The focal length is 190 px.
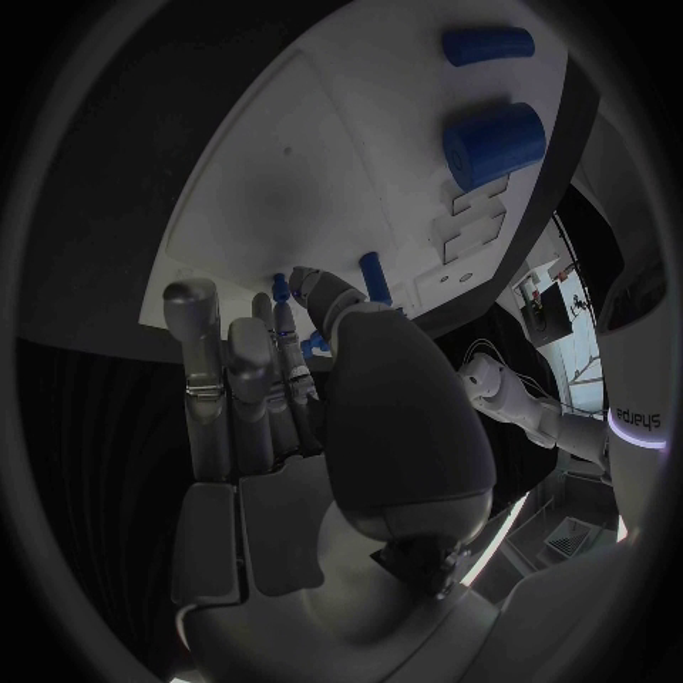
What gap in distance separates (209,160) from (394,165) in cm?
10.1

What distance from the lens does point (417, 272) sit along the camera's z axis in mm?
216

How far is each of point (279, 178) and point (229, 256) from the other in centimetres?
5.1

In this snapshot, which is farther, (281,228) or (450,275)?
(450,275)

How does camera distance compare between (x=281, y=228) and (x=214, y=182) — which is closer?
(x=214, y=182)

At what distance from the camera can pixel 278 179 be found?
7.5 centimetres

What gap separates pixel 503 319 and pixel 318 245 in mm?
1788

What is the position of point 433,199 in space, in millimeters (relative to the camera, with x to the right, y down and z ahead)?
(76, -88, 123)

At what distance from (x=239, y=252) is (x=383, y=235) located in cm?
9.9

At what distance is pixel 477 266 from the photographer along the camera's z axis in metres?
0.23

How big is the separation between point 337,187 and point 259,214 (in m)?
0.04

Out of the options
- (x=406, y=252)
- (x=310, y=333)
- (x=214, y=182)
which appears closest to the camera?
(x=214, y=182)

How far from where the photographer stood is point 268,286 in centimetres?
14.0

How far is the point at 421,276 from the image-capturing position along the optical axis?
0.735ft

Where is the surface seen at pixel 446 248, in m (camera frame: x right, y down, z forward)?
(0.098, -0.066, 0.148)

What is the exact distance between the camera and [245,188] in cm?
7.2

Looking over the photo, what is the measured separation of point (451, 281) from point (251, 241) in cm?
27.0

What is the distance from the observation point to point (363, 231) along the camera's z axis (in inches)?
4.80

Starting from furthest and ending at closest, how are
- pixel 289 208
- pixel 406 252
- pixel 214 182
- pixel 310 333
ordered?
pixel 310 333 → pixel 406 252 → pixel 289 208 → pixel 214 182

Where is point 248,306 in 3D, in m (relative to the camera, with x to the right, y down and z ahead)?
(-0.087, -0.027, 0.175)

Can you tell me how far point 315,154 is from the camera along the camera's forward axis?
7.1 centimetres

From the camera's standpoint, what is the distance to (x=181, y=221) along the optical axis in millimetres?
69

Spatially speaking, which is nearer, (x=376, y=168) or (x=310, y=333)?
(x=376, y=168)
